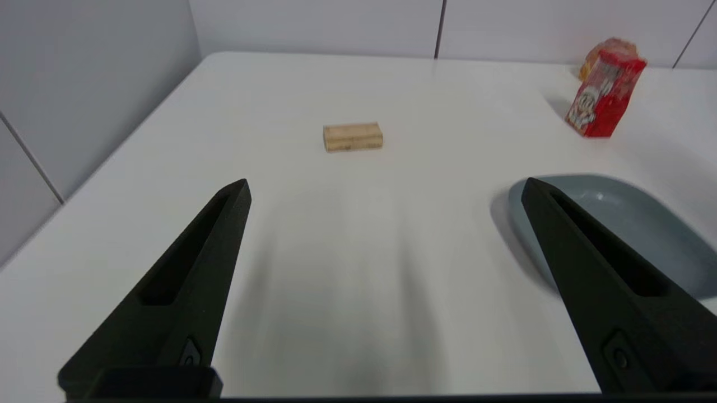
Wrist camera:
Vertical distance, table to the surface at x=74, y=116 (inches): 1.8
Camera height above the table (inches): 8.3
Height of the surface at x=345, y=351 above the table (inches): 0.0
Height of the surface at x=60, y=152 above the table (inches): 1.1
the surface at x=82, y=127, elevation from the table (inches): 1.3
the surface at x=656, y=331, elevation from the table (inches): 5.9
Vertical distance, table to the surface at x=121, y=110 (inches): 0.6
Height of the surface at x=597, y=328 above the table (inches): 5.4
